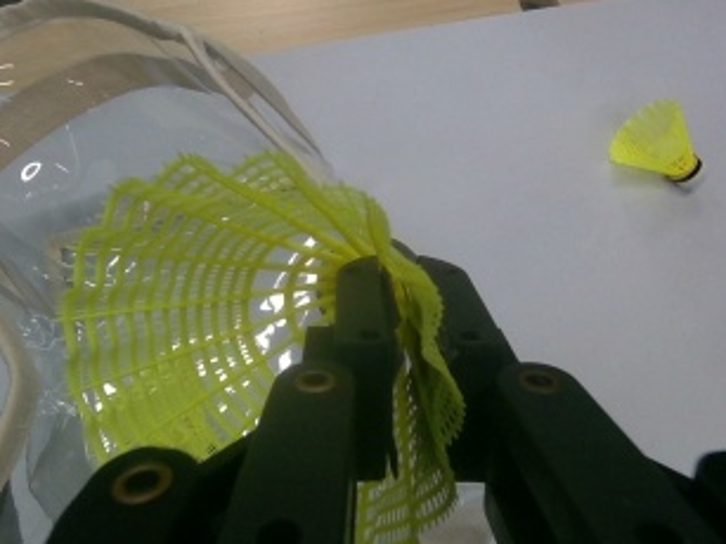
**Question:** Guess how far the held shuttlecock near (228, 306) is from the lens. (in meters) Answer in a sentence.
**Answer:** The camera sees the held shuttlecock near (228, 306) at a depth of 0.163 m.

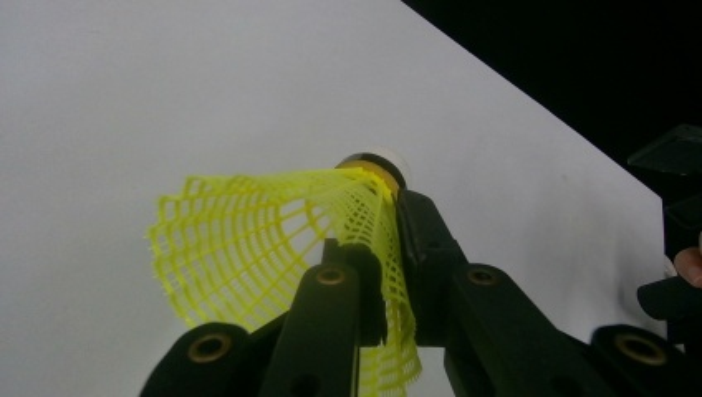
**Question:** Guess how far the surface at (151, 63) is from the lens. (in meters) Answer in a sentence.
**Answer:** The camera sees the surface at (151, 63) at a depth of 0.215 m.

